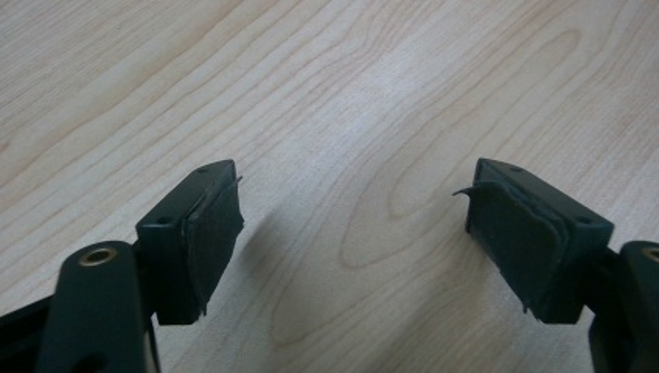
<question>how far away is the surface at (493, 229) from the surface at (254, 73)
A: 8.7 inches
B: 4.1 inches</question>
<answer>B</answer>
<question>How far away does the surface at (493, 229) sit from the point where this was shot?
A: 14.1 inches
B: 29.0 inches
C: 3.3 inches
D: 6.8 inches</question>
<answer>C</answer>
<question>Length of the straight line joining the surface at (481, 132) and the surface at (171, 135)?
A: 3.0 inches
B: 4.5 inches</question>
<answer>B</answer>
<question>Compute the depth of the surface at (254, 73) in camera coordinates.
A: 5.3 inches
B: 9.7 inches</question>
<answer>A</answer>
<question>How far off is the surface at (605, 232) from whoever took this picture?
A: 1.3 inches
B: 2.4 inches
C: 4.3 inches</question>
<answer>B</answer>
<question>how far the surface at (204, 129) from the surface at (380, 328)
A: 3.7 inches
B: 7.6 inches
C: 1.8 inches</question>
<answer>A</answer>
